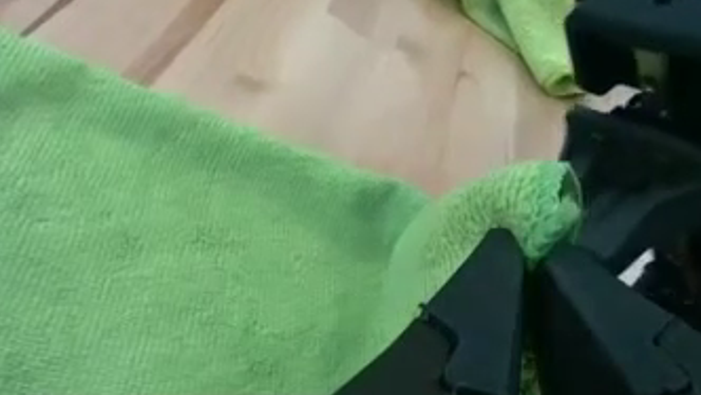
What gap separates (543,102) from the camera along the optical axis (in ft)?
1.488

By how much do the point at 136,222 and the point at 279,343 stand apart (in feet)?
0.197

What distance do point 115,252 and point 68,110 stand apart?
0.056 m

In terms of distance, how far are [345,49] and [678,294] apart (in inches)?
8.09

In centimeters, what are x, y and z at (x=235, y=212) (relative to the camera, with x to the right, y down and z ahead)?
(-4.0, 0.5, 25.6)

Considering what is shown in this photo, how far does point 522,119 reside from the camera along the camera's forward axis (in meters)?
0.421

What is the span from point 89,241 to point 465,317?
0.172 m

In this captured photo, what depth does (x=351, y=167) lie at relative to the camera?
304 millimetres

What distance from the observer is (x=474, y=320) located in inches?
2.91

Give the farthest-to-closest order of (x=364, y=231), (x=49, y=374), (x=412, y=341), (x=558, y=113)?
(x=558, y=113)
(x=364, y=231)
(x=49, y=374)
(x=412, y=341)

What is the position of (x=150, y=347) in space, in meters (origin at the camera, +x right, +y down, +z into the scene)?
(-0.056, 0.042, 0.211)

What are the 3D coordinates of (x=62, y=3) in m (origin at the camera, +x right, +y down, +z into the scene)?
(-0.109, -0.075, 0.276)

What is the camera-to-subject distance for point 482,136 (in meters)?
0.383

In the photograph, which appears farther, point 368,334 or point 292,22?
point 292,22

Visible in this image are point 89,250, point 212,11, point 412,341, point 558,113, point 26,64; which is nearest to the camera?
point 412,341

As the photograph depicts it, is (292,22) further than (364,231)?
Yes

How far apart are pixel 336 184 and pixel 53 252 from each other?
114 millimetres

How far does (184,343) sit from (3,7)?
0.141 metres

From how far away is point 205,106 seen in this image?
0.934 ft

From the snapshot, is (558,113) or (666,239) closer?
(666,239)

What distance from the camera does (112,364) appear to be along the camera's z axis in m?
0.203

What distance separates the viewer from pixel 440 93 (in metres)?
0.387

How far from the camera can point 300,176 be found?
28.5 cm
